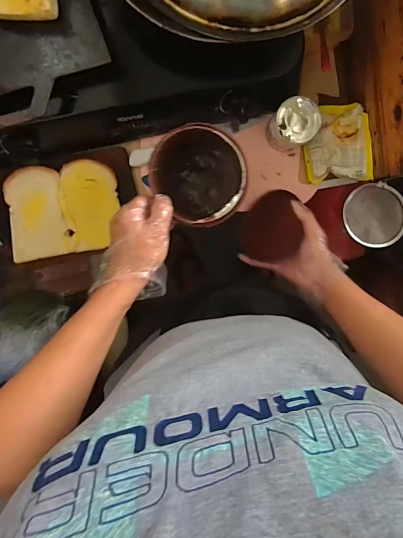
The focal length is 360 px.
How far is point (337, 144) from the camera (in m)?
0.64
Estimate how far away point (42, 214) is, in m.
0.59
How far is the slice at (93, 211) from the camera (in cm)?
61.4
